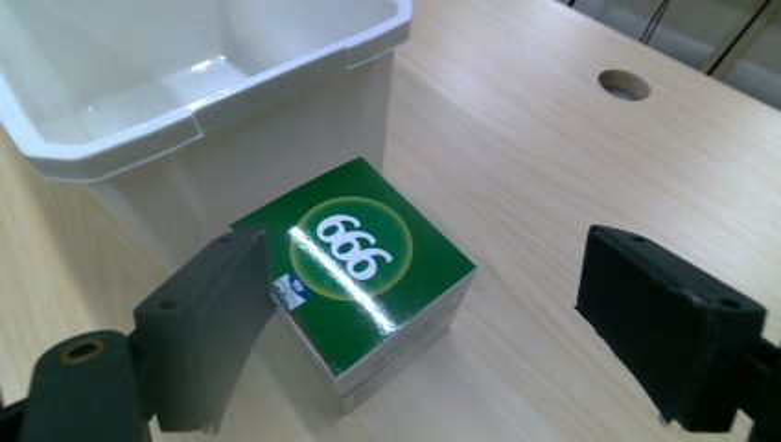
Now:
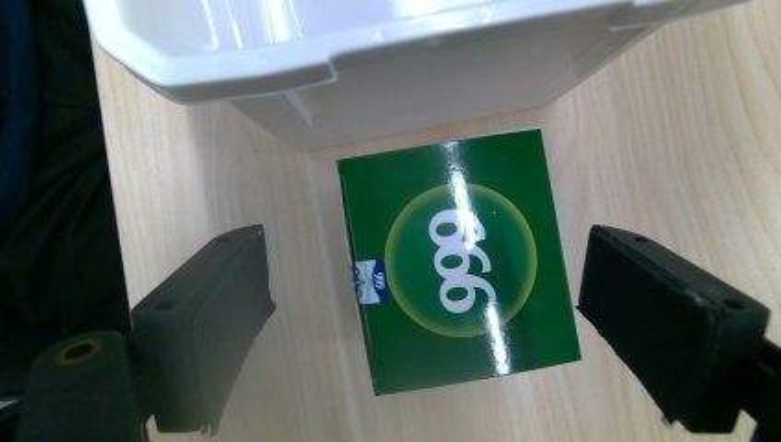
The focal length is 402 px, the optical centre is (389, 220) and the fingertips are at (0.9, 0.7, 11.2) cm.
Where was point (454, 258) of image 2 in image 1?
[346, 245]
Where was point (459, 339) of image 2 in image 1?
[379, 296]
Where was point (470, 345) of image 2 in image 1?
[391, 296]
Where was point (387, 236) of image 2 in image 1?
[289, 253]
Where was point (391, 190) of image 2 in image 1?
[278, 225]
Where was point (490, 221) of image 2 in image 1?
[360, 213]
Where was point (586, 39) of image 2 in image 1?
[348, 84]
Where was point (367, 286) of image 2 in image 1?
[289, 294]
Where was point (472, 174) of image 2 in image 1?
[332, 192]
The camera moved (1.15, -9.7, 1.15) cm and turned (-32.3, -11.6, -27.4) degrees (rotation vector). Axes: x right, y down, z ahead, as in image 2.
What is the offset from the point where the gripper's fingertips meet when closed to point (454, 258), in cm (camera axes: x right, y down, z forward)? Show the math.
Match in image 1: (346, 245)
Lens distortion: small
Without the rotation = (346, 245) rotated by (32.3, 11.6, 27.4) degrees = (479, 3)
Shift in y = 3 − 258 = -255 px
Pixels from centre = 3 − 220 = -217 px
Depth = (focal length × move down − pixels from centre × move ahead) / shift = (402 × (-9.7) − (-217) × 1.15) / (-255) = (-3899.4 − (-249.55)) / (-255) = -3649.85 / (-255) = 14.3 cm
Right of the camera = (x − centre x) × depth / focal length = (454 − 389) × 14.3 / 402 = 2.3 cm
Down from the camera = (y − centre y) × depth / focal length = (258 − 220) × 14.3 / 402 = 1.4 cm
From the fingertips = (right, down, depth) − fingertips = (2.3, 1.4, 14.3) − (0.9, 0.7, 11.2) = (1.4, 0.7, 3.1) cm
Is that point where the fingertips would close? no
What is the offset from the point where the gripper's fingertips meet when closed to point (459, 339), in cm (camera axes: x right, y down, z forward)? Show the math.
Match in image 1: (379, 296)
Lens distortion: small
Without the rotation = (379, 296) rotated by (32.3, 11.6, 27.4) degrees = (483, 76)
Shift in y = 76 − 339 = -263 px
Pixels from centre = 76 − 220 = -144 px
Depth = (focal length × move down − pixels from centre × move ahead) / shift = (402 × (-9.7) − (-144) × 1.15) / (-263) = (-3899.4 − (-165.6)) / (-263) = -3733.8 / (-263) = 14.2 cm
Right of the camera = (x − centre x) × depth / focal length = (459 − 389) × 14.2 / 402 = 2.5 cm
Down from the camera = (y − centre y) × depth / focal length = (339 − 220) × 14.2 / 402 = 4.2 cm
From the fingertips = (right, down, depth) − fingertips = (2.5, 4.2, 14.2) − (0.9, 0.7, 11.2) = (1.6, 3.5, 3.0) cm
Is that point where the fingertips would close? no
